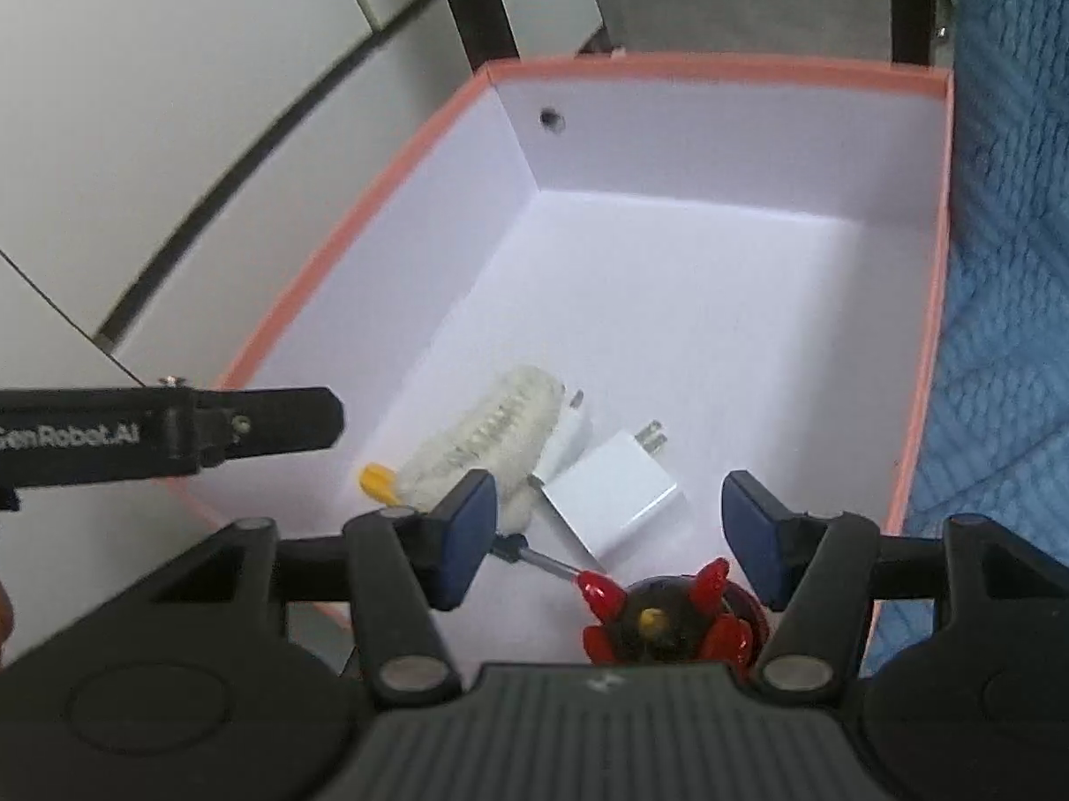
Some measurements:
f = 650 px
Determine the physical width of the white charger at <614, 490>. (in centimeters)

5.4

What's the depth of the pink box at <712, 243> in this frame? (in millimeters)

431

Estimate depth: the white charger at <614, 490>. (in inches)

12.2

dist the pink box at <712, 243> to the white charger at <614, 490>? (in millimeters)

194

